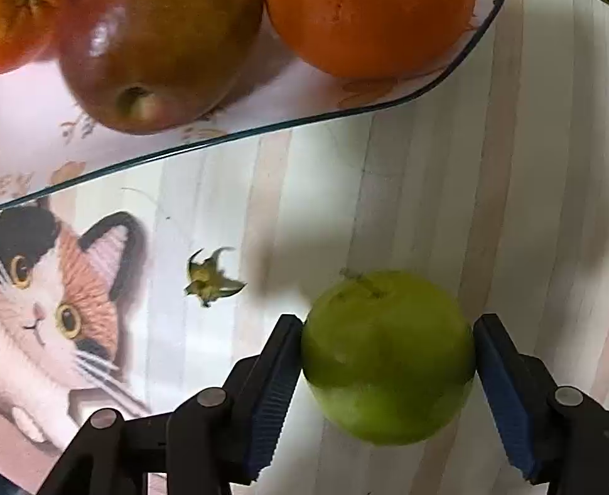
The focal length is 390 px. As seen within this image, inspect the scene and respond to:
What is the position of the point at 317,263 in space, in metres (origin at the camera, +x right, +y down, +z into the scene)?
(0.005, 0.006, 0.142)

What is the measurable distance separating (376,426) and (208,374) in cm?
8.0

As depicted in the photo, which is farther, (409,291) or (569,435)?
(409,291)

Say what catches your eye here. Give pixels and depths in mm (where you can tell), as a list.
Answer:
- green apple (383,379): 92 mm
- dried calyx (208,282): 147 mm
- patterned plate (26,122)

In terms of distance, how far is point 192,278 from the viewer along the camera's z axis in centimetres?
14.7

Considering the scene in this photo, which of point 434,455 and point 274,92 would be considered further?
point 434,455

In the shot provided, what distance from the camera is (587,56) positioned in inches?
4.82

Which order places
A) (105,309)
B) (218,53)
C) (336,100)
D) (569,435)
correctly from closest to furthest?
(569,435)
(218,53)
(336,100)
(105,309)

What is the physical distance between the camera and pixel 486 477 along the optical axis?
147 millimetres

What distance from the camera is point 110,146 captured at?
127 millimetres

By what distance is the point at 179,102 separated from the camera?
97mm

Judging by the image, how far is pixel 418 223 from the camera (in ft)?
0.451

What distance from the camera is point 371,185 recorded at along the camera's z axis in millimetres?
138

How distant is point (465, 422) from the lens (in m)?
0.145

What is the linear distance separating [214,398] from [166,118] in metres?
0.075

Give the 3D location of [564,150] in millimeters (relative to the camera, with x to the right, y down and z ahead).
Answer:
(106, -40, 129)

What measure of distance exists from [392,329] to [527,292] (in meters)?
0.080

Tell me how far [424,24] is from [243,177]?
84mm
